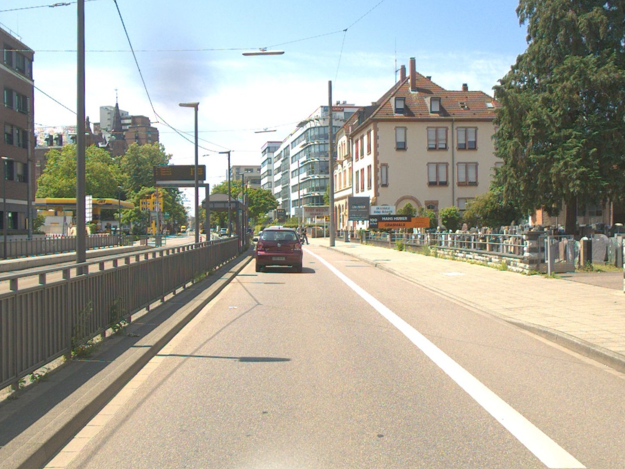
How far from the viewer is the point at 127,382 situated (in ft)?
21.5

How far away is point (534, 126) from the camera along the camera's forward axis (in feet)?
88.3

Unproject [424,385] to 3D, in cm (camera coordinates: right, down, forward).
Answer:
(105, 135, 654)

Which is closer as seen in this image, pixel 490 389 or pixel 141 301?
pixel 490 389

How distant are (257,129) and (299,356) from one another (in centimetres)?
4678

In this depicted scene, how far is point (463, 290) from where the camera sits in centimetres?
1607

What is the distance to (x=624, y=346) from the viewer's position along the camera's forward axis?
8.14m

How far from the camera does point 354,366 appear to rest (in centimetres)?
743

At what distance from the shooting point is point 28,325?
6.13m

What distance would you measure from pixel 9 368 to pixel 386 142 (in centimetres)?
6309

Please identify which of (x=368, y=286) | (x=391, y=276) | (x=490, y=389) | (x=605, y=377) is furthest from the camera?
(x=391, y=276)

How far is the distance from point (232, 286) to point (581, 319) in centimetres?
904

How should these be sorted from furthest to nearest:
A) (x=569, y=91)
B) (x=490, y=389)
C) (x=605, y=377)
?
1. (x=569, y=91)
2. (x=605, y=377)
3. (x=490, y=389)

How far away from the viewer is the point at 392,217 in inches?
2141

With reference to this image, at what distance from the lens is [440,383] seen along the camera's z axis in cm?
673

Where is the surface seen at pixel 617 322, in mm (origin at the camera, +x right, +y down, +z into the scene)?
(4375, 1208, 10009)

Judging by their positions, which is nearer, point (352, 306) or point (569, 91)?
point (352, 306)

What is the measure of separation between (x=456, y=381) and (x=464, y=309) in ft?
20.3

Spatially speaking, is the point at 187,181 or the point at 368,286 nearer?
the point at 368,286

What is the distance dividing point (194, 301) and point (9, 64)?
5407cm

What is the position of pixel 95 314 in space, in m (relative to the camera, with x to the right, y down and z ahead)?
(-2.59, 0.91, 8.22)

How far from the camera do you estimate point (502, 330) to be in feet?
33.7

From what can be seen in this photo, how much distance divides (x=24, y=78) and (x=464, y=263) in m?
50.1
